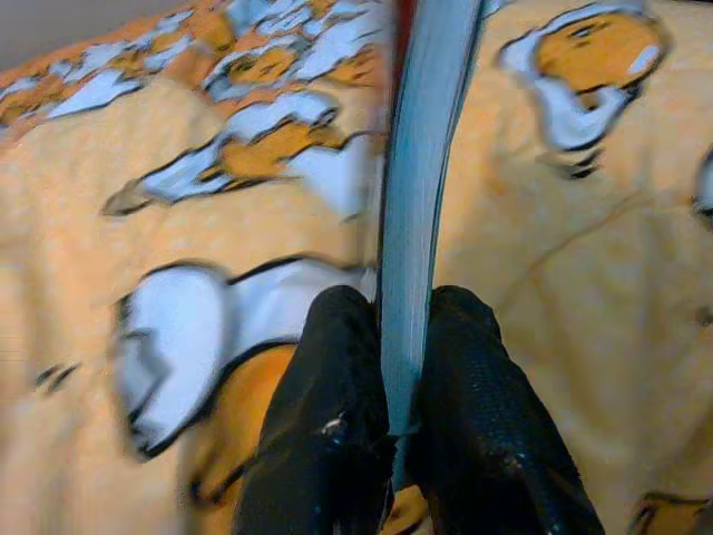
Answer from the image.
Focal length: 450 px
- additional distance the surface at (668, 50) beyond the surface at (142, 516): 14.1 centimetres
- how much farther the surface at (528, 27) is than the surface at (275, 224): 15.5 centimetres
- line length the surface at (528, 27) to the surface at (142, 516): 53.3 centimetres
